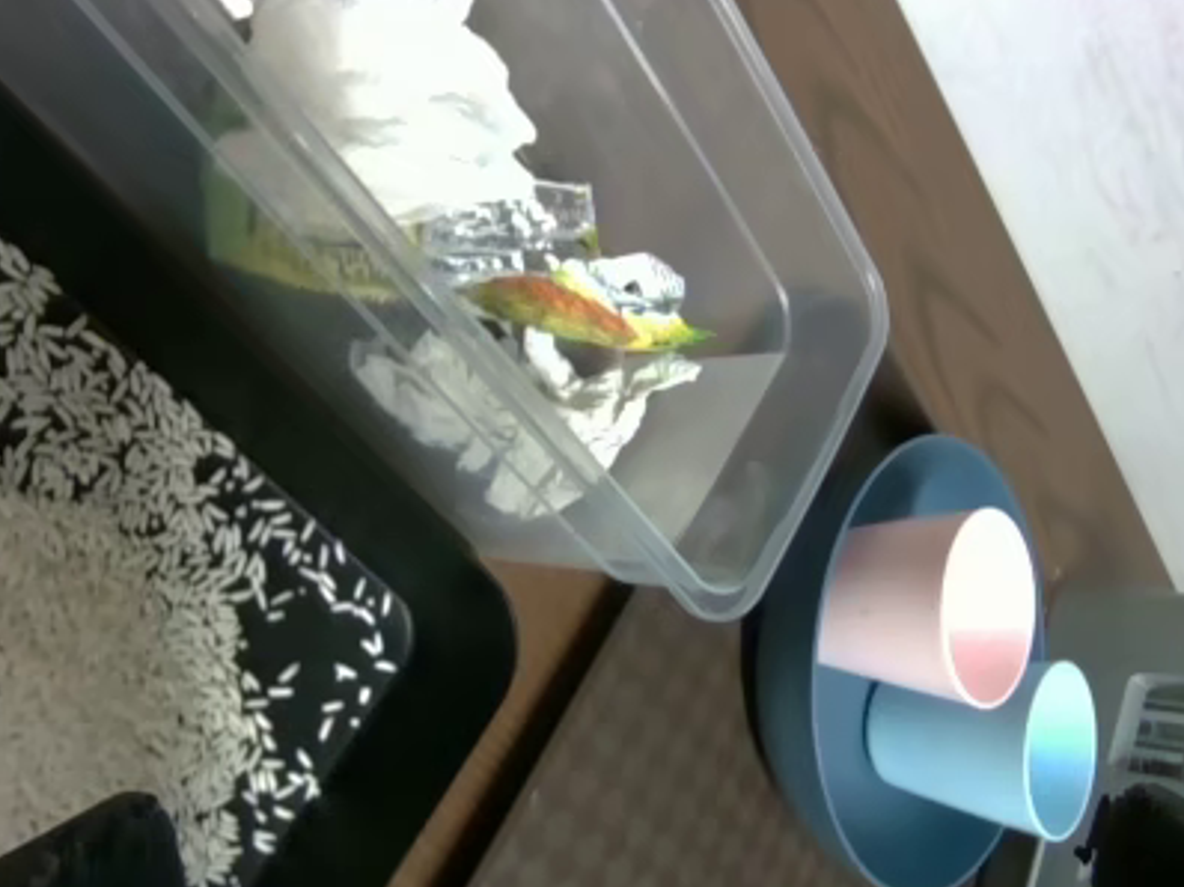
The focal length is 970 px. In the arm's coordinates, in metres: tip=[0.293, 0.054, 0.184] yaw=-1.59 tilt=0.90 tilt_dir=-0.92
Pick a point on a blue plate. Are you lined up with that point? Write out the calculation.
Blue plate: pixel (914, 843)
Spot straight below the gripper: (65, 662)
Offset right in the picture ≈ 0.345 m
Offset up in the picture ≈ -0.105 m
Picture right, in the arm's axes = (cos(yaw), sin(yaw)) = (cos(-1.59), sin(-1.59)) = (-0.019, -1.000)
Picture up, in the arm's axes = (-sin(yaw), cos(yaw)) = (1.000, -0.019)
Move = offset right × picture right + offset up × picture up = 0.345 × (-0.019, -1.000) + (-0.105) × (1.000, -0.019) = (-0.112, -0.343) m
Target = tip + move = (0.293, 0.054) + (-0.112, -0.343) = (0.181, -0.289) m
Distance to move = √((-0.112)² + (-0.343)²) = 0.361 m
Lined up (within 0.02 m)? 0.361 ≥ 0.02, so no
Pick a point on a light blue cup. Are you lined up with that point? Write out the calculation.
Light blue cup: pixel (1001, 763)
Spot straight below the gripper: (65, 662)
Offset right in the picture ≈ 0.325 m
Offset up in the picture ≈ -0.058 m
Picture right, in the arm's axes = (cos(yaw), sin(yaw)) = (cos(-1.59), sin(-1.59)) = (-0.019, -1.000)
Picture up, in the arm's axes = (-sin(yaw), cos(yaw)) = (1.000, -0.019)
Move = offset right × picture right + offset up × picture up = 0.325 × (-0.019, -1.000) + (-0.058) × (1.000, -0.019) = (-0.064, -0.324) m
Target = tip + move = (0.293, 0.054) + (-0.064, -0.324) = (0.229, -0.270) m
Distance to move = √((-0.064)² + (-0.324)²) = 0.330 m
Lined up (within 0.02 m)? 0.330 ≥ 0.02, so no
